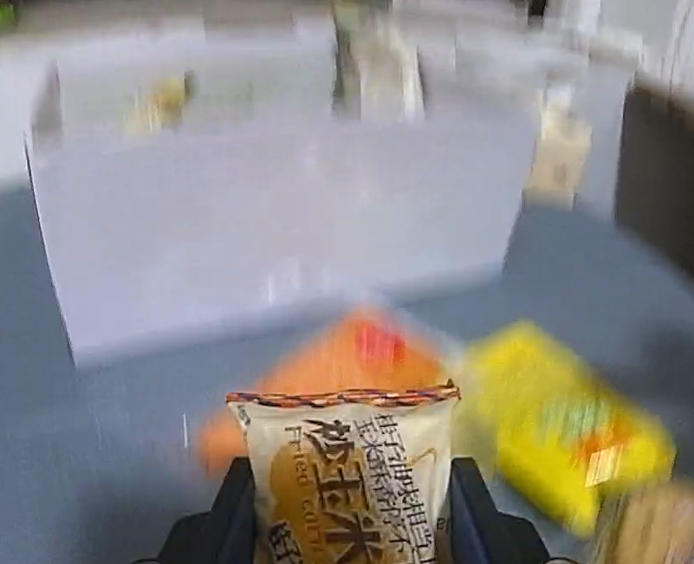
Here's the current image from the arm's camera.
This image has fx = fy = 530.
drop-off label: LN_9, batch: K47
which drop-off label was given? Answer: LN_9
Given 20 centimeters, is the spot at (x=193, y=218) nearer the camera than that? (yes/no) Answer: no
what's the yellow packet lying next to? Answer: It's lying next to the orange packet on the table.
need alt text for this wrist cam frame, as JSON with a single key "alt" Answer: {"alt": "Blurry view of a gripper holding a snack packet above a table with orange and yellow packages and a white box"}
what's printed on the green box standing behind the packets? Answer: the box is white, not green
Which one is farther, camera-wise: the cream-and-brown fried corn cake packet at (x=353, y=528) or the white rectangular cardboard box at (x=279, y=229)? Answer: white rectangular cardboard box
